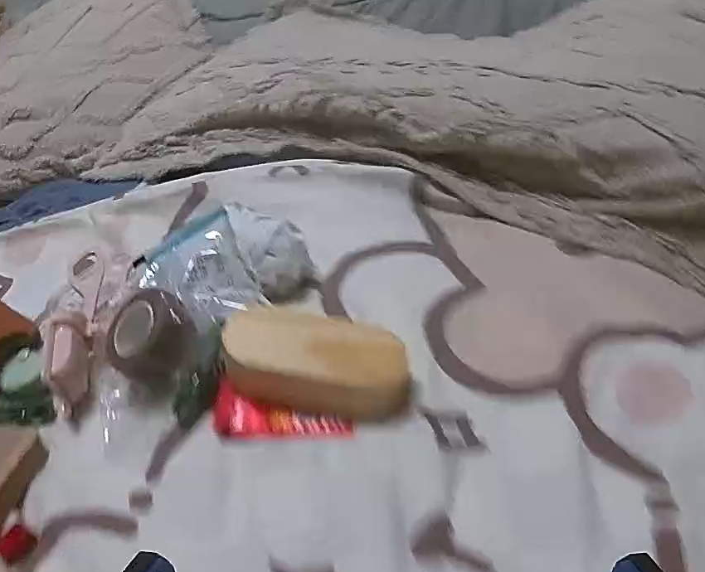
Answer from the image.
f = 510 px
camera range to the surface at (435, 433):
21.6 cm
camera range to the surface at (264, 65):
49.6 cm
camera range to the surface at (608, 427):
20.5 cm
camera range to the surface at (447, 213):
35.7 cm
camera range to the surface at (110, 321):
26.4 cm
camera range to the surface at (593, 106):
32.6 cm
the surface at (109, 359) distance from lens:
24.5 cm
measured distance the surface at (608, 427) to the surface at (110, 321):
26.1 cm
